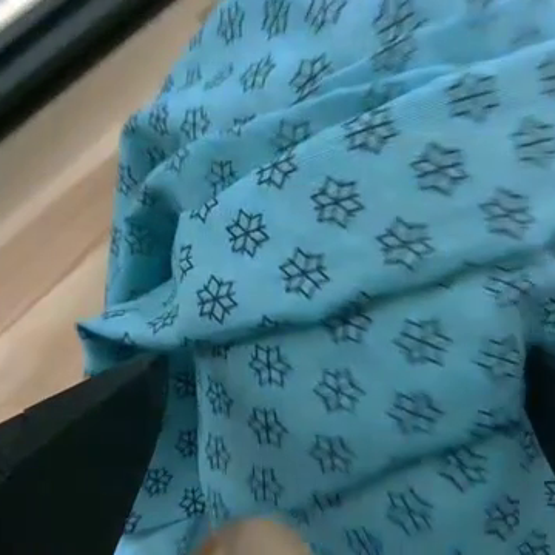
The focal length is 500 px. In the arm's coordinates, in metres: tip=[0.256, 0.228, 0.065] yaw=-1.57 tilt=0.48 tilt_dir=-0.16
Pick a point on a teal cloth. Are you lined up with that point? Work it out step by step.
Teal cloth: at (390, 310)
Going straight down, the gripper lands at: (348, 369)
Offset right in the image ≈ 0.005 m
Offset up in the image ≈ 0.012 m
Image right, in the arm's axes = (cos(yaw), sin(yaw)) = (cos(-1.57), sin(-1.57)) = (0.001, -1.000)
Image up, in the arm's axes = (-sin(yaw), cos(yaw)) = (1.000, 0.001)
Move = offset right · image right + offset up · image up = 0.005 · (0.001, -1.000) + 0.012 · (1.000, 0.001) = (0.012, -0.005) m
New position = tip + move = (0.256, 0.228) + (0.012, -0.005) = (0.268, 0.223) m
Length of the move = √(0.012² + (-0.005)²) = 0.013 m
Lined up (within 0.02 m)? 0.013 < 0.02, so yes
